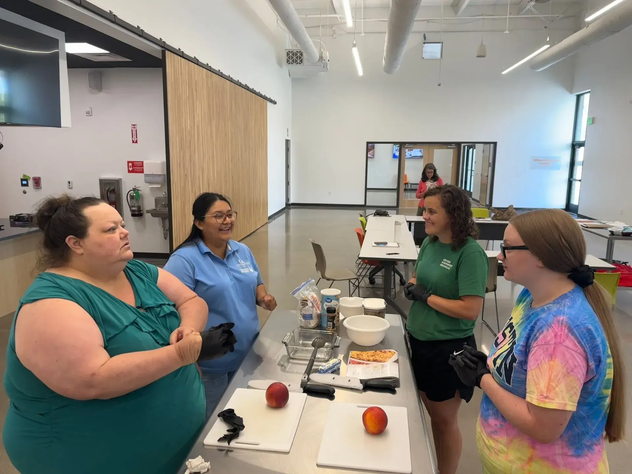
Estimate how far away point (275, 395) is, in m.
1.44
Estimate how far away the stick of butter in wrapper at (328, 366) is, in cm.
169.2
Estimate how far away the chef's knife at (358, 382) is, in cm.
158.8
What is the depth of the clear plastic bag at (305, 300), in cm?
206.1
